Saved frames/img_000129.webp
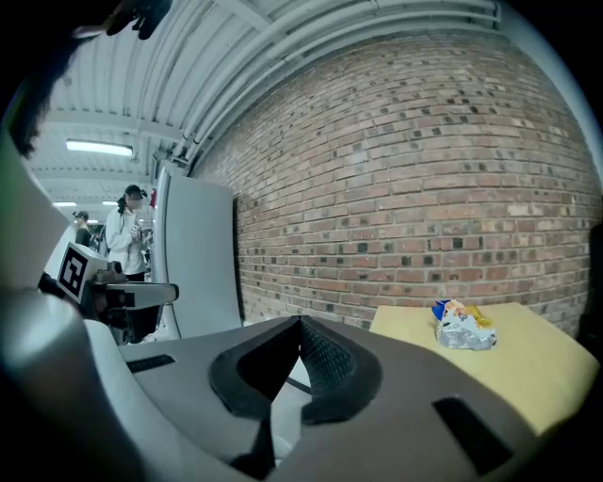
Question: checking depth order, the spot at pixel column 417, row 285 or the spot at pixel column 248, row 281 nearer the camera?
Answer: The spot at pixel column 417, row 285.

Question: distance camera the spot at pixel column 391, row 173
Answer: 19.6 inches.

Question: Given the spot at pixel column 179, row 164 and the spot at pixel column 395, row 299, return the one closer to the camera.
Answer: The spot at pixel column 395, row 299.

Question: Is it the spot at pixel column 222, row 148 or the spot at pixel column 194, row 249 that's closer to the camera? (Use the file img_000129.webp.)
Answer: The spot at pixel column 194, row 249.

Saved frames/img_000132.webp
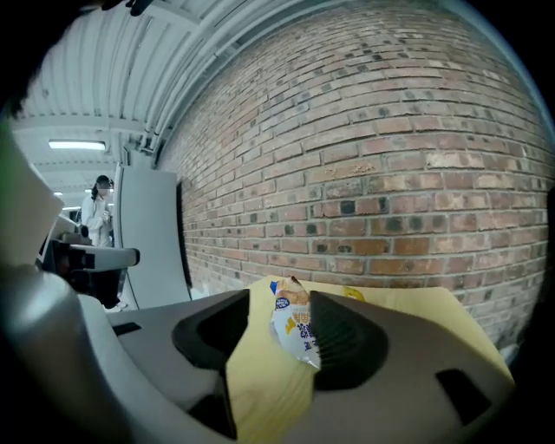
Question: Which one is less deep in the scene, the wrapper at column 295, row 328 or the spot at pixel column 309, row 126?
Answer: The wrapper at column 295, row 328.

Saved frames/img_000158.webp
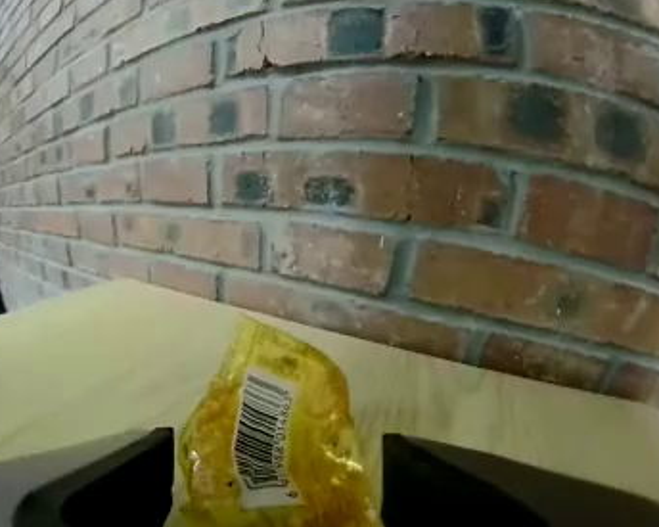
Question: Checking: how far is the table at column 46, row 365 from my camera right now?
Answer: 5.6 inches.

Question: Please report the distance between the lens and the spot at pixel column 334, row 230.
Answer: 9.4 inches.

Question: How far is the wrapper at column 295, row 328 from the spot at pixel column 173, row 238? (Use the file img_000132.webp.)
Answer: 51.0 inches.

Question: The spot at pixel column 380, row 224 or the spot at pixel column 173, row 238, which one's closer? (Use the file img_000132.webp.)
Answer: The spot at pixel column 380, row 224.

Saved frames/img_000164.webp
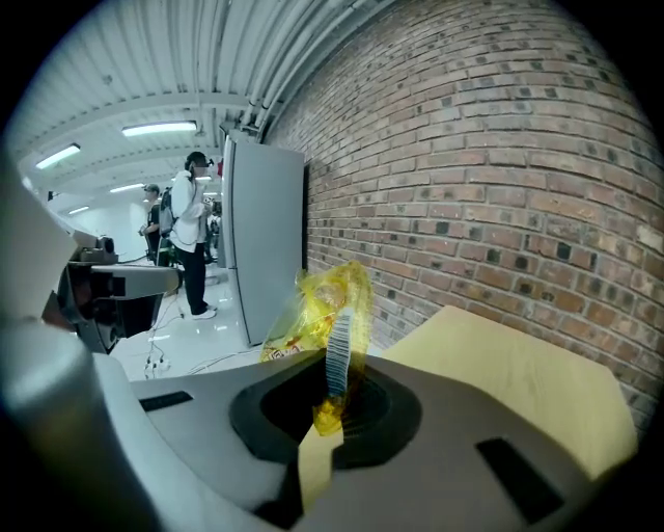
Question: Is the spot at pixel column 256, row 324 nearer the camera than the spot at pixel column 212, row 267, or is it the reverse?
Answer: The spot at pixel column 256, row 324.

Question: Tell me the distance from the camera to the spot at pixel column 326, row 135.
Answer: 34.1 inches.

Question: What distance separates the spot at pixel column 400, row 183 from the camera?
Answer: 21.4 inches.

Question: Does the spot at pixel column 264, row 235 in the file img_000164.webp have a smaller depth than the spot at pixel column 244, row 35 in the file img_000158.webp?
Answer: No.

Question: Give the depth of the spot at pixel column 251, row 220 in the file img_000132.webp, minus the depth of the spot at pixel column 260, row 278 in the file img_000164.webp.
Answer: -19.1 inches.

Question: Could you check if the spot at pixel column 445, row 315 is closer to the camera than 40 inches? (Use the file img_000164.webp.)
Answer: Yes.

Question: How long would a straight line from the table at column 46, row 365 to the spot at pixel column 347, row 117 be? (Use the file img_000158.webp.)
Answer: 11.6 inches.

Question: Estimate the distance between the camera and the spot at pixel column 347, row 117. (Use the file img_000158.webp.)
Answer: 8.4 inches.

